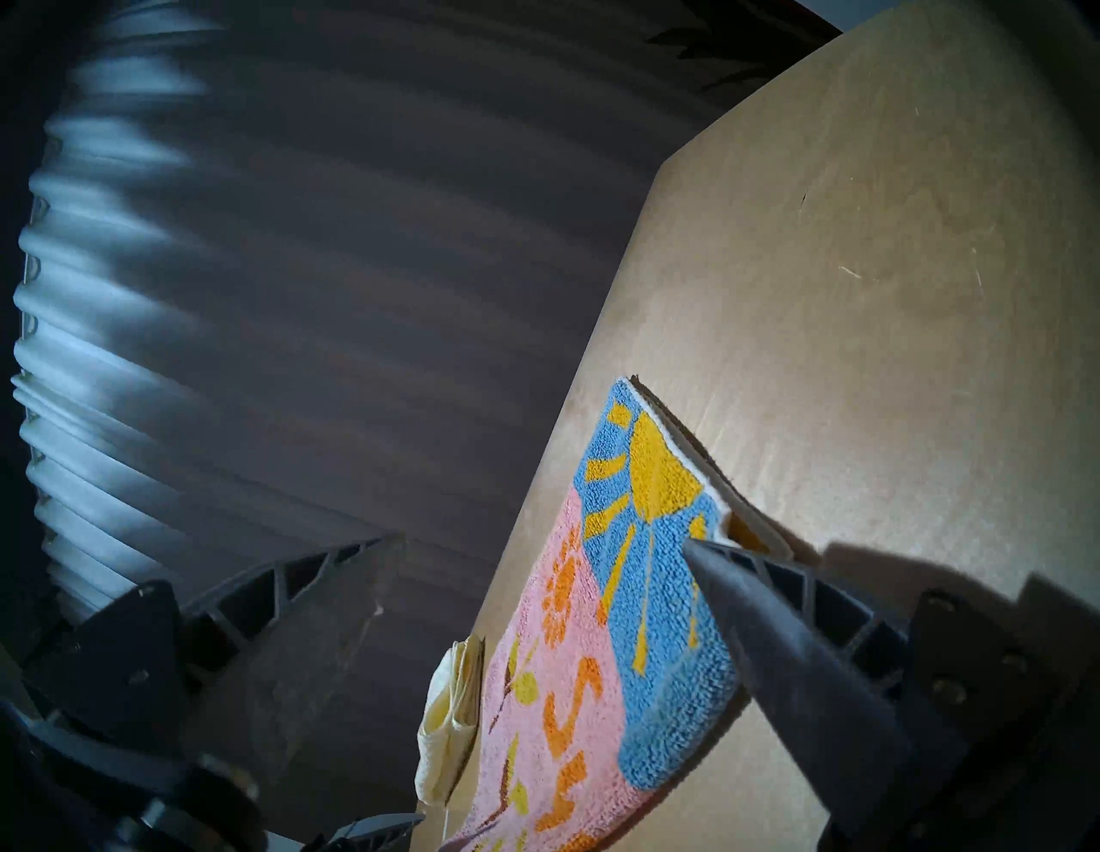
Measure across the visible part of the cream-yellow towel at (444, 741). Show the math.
True span ≈ 23.5 cm
Endpoints: (429, 804), (470, 636)
Apparent span = √((470 - 429)² + (804 - 636)²) = 173 px
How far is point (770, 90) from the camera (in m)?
0.26
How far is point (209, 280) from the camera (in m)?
1.05
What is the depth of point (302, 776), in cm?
176.6
